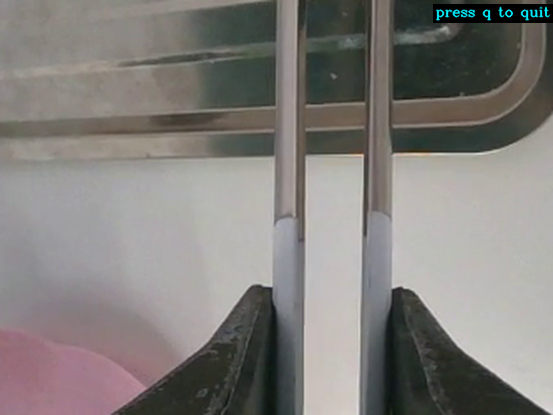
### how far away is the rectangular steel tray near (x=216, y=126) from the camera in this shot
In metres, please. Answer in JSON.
{"result_m": 0.318}

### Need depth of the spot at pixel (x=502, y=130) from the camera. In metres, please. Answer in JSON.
{"result_m": 0.253}

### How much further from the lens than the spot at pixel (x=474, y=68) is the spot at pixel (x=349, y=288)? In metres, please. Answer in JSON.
{"result_m": 0.045}

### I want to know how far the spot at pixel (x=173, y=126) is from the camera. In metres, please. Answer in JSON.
{"result_m": 0.331}

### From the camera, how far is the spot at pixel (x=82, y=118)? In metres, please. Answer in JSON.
{"result_m": 0.358}

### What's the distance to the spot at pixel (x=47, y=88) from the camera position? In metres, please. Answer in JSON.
{"result_m": 0.366}

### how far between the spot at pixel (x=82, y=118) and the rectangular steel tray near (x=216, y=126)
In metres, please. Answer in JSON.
{"result_m": 0.079}

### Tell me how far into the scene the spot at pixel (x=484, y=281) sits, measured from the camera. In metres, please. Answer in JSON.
{"result_m": 0.273}

